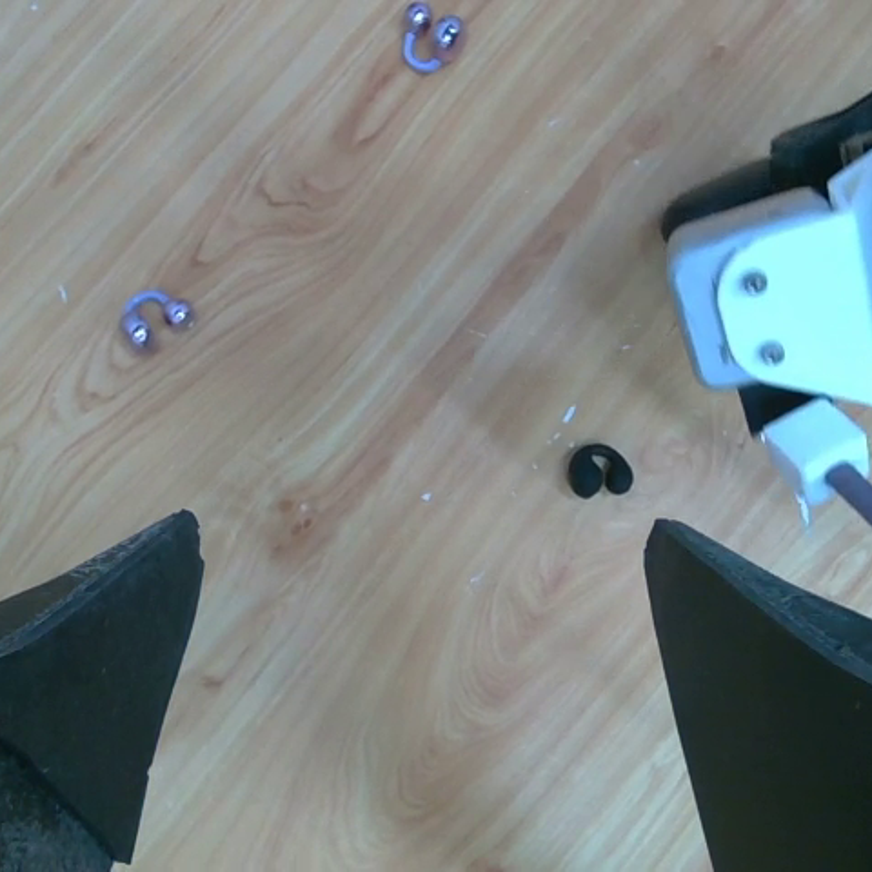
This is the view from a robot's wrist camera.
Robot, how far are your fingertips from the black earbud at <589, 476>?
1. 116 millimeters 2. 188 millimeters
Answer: 2. 188 millimeters
